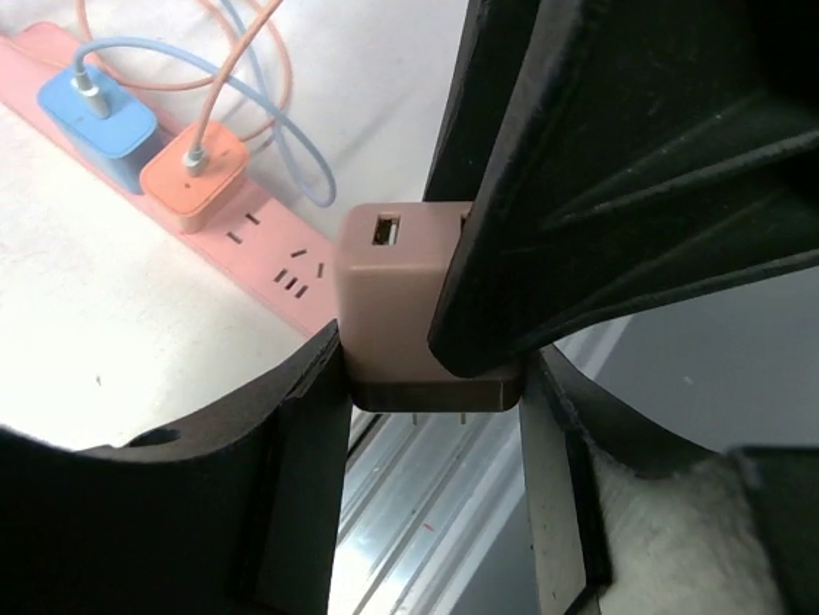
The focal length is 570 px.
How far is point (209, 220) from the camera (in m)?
0.273
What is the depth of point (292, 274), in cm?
28.2
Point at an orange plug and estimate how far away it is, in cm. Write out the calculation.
Position in the image: (193, 198)
Edges: (162, 208), (234, 136)
Apparent size = sqrt((234 - 162)**2 + (208 - 136)**2) = 102 px
Actual size ~ 4.2 cm
Distance = focal length * actual size / apparent size = 570 * 4.2 / 102 = 23.5 cm
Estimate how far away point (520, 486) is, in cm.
32.5
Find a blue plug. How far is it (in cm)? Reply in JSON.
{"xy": [118, 142], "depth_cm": 22.9}
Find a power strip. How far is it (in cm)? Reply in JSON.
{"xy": [254, 239], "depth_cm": 28.0}
